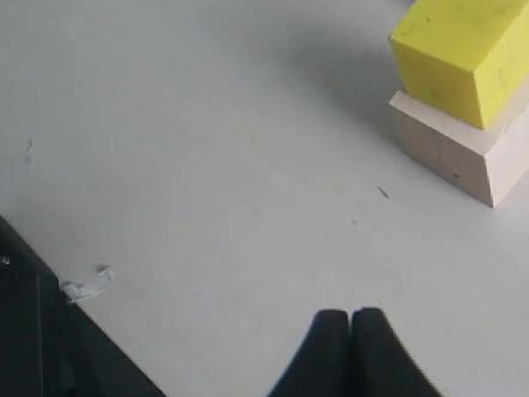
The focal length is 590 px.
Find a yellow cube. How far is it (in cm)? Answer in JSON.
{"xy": [466, 42], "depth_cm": 32.2}
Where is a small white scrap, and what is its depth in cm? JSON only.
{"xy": [98, 283], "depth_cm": 49.7}
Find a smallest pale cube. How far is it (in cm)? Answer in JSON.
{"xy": [484, 162], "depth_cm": 36.4}
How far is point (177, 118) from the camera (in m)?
0.554
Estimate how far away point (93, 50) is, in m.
0.633
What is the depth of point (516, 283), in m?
0.395
